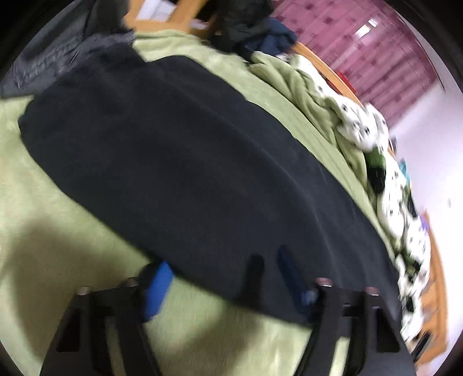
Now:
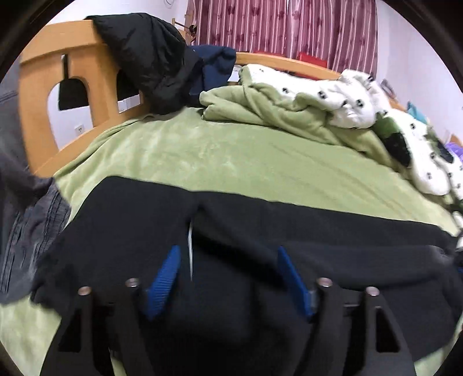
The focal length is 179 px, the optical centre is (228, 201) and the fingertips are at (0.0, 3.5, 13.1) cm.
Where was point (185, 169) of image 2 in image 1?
[240, 88]
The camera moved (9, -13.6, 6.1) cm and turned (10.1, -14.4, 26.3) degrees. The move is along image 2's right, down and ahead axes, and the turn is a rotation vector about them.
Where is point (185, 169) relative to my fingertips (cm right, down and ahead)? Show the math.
In image 1: (240, 88)
Lens distortion: too large to triangulate
Estimated depth ~ 31.1 cm
Right of the camera ~ -7.9 cm
Down from the camera ~ -5.8 cm
From the fingertips = (right, down, depth) - fingertips = (-7.9, -5.8, 31.1) - (0.0, 3.5, 13.1) = (-7.9, -9.3, 18.0) cm
Would closing now pinch that exact spot? no
